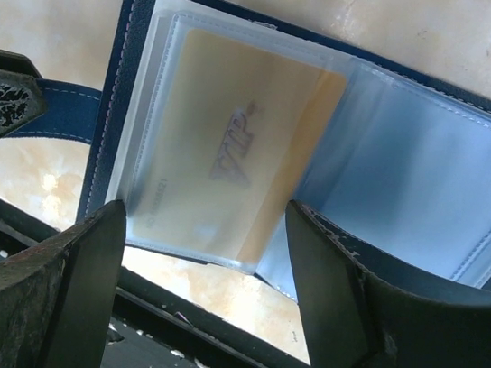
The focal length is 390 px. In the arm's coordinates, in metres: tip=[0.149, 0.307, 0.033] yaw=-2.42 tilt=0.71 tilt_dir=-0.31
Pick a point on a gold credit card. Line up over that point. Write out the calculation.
Gold credit card: at (251, 101)
Where the gripper would land: (205, 208)
Gap right in the image: about 0.019 m
Gap up in the image: about 0.042 m
Image right, in the arm's axes = (cos(yaw), sin(yaw)) = (cos(-2.42), sin(-2.42)) = (-0.751, -0.661)
Image up, in the arm's axes = (-sin(yaw), cos(yaw)) = (0.661, -0.751)
Move = gap right * image right + gap up * image up = 0.019 * (-0.751, -0.661) + 0.042 * (0.661, -0.751) = (0.013, -0.044) m
New position = tip + move = (0.149, 0.307) + (0.013, -0.044) = (0.162, 0.263) m
Length of the move = sqrt(0.013^2 + (-0.044)^2) = 0.046 m
Lined up already (within 0.02 m)? 0.046 >= 0.02, so no
